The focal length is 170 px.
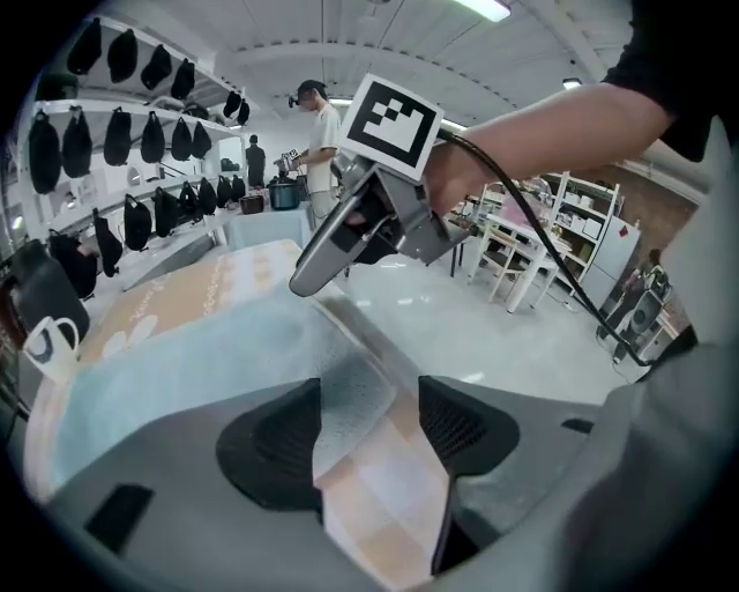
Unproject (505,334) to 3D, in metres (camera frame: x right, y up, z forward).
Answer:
(1.147, -0.356, 1.267)

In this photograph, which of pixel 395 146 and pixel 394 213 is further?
pixel 394 213

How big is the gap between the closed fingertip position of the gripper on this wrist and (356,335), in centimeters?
9.1

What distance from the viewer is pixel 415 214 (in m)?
0.12

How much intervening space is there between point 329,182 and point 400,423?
1536mm

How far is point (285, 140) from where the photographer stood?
11.726 ft

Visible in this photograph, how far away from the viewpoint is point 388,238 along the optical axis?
173 millimetres

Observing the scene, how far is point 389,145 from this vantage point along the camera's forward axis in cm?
9.0

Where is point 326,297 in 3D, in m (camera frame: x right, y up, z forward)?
(-0.066, -0.006, 0.248)

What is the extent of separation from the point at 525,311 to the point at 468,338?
98.8 centimetres

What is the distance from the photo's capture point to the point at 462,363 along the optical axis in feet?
3.42

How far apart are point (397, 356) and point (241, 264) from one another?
350mm

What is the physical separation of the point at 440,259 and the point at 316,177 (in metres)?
1.88

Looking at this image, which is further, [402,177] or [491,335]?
[491,335]

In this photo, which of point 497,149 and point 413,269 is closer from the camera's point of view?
point 497,149

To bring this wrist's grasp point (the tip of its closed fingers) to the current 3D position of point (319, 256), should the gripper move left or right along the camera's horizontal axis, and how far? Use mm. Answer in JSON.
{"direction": "left", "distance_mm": 51}

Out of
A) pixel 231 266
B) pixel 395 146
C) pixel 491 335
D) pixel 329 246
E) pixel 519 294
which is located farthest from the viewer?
pixel 519 294

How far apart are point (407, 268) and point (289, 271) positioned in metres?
1.85

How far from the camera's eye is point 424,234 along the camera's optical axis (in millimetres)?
150

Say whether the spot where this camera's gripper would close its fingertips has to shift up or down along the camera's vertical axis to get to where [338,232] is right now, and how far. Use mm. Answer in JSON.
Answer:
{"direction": "up", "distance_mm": 100}

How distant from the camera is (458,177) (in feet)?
0.40

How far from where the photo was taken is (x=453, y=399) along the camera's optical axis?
0.06 metres

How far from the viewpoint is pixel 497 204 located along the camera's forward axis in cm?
333.9

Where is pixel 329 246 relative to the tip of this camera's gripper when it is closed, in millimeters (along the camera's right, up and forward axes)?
(-41, 90, 24)

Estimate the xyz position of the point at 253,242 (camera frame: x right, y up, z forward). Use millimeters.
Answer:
(-996, 432, 1275)

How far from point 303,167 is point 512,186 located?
5.275 feet

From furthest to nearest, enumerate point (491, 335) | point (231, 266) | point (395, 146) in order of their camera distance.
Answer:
point (491, 335)
point (231, 266)
point (395, 146)
